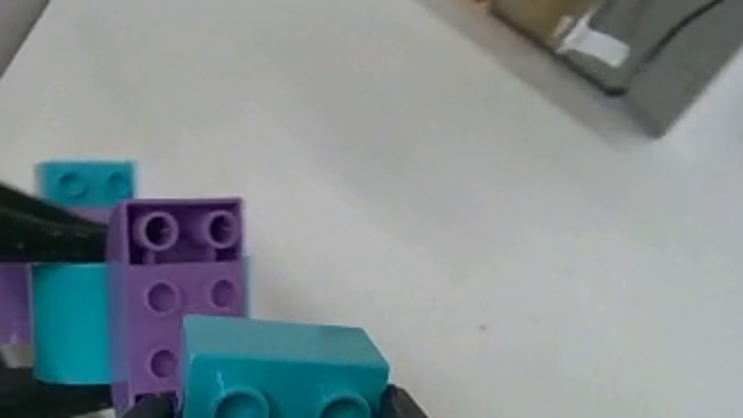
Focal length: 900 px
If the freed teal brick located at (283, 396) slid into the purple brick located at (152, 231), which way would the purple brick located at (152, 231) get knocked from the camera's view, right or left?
Left
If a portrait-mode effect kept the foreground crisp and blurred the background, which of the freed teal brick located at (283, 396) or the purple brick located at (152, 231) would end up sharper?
The freed teal brick
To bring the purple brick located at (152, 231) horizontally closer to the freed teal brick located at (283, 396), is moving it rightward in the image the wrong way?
No
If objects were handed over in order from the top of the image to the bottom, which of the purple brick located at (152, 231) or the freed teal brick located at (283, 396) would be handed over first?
The purple brick
